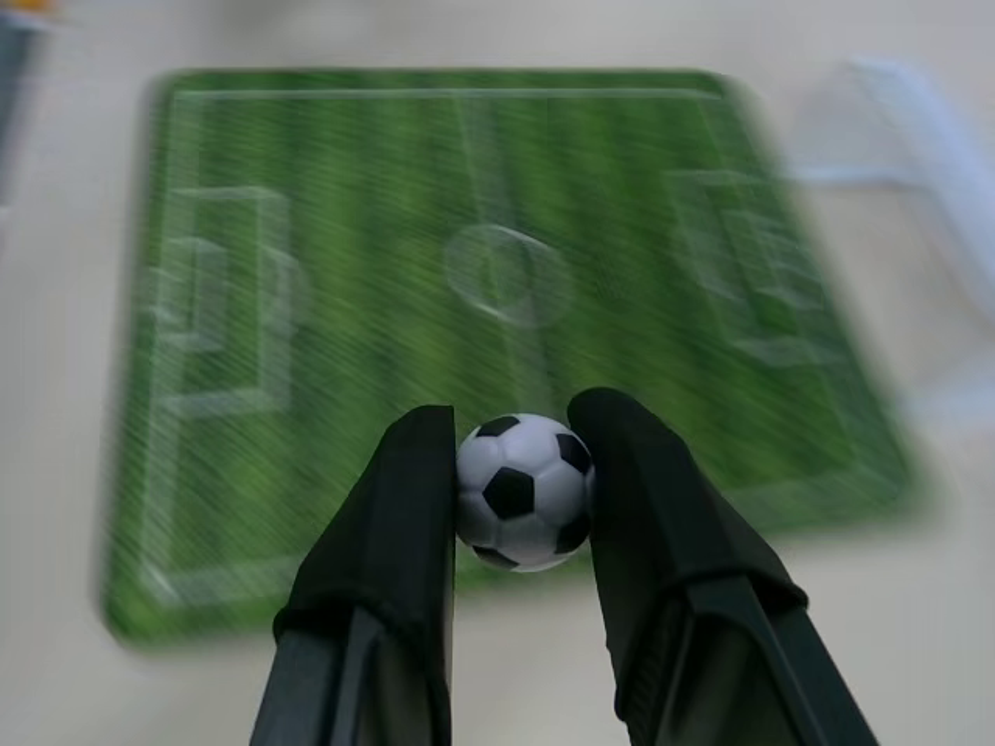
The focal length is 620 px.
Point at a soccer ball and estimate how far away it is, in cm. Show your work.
Pixel: (524, 491)
Edges: (523, 571), (526, 414)
Apparent span = sqrt((526 - 523)^2 + (571 - 414)^2) = 157 px
Physical span ≈ 2.2 cm
Distance = focal length * physical span / apparent span = 620 * 2.2 / 157 = 8.7 cm
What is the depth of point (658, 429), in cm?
8.0
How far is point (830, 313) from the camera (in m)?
0.230
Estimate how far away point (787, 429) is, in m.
0.206
